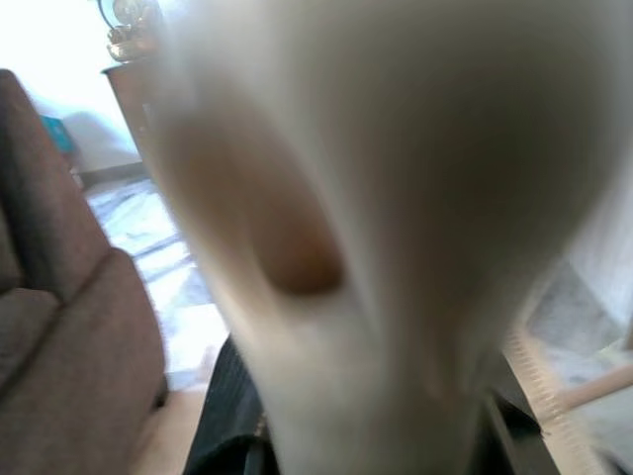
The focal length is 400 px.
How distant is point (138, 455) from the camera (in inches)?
35.58

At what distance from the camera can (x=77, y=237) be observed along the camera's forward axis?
0.79 meters

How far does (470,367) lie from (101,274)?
875 mm

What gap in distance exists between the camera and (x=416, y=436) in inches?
2.59

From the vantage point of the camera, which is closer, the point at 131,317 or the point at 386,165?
the point at 386,165

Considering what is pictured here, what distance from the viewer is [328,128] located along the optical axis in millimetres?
82

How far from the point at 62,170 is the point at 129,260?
0.719 ft

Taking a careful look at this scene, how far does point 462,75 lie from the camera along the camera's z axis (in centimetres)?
8.6

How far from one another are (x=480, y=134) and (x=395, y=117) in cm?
1.9

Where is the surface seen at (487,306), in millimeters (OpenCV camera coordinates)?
(32, 13, 75)

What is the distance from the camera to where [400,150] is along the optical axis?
0.08m

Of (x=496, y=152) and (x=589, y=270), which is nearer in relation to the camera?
(x=496, y=152)

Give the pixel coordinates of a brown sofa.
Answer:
[58,327]

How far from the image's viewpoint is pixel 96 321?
774 mm

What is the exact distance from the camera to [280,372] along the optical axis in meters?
0.07

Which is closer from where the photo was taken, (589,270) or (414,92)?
(414,92)

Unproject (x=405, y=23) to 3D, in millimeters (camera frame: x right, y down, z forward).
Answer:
(20, -50, 94)

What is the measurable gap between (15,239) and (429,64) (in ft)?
2.88
